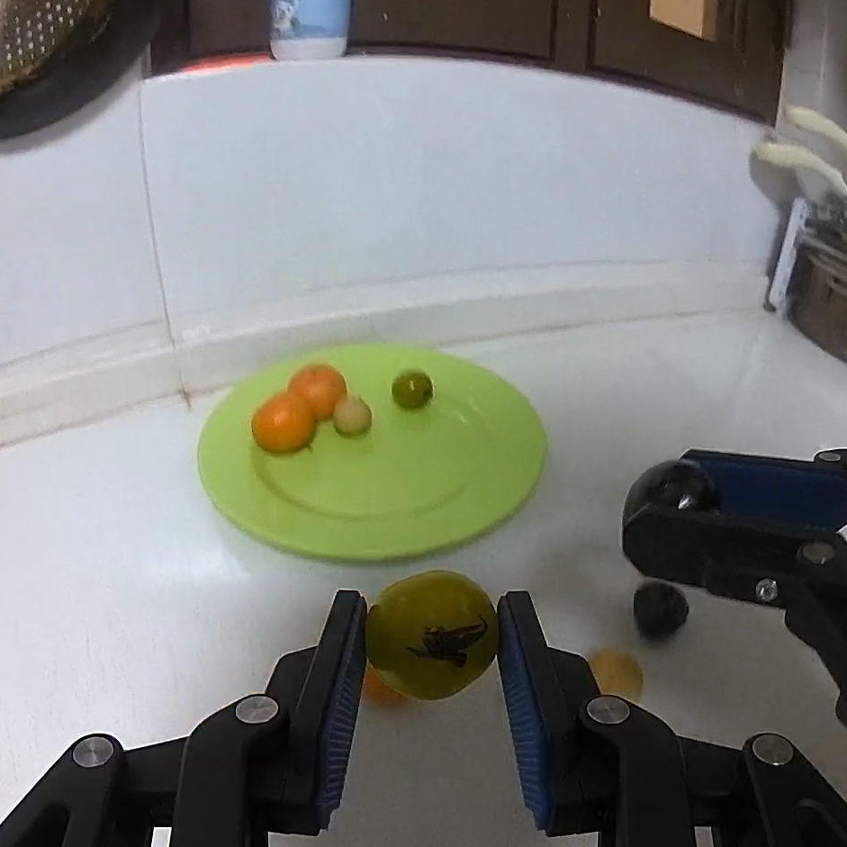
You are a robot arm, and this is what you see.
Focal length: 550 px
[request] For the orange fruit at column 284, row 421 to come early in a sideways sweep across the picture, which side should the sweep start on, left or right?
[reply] Left.
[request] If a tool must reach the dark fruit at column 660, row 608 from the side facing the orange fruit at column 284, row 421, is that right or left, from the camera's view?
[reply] Left.
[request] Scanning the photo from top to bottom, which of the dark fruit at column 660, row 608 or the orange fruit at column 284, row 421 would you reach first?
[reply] The orange fruit.
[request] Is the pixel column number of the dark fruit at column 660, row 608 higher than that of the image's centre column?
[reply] Yes.
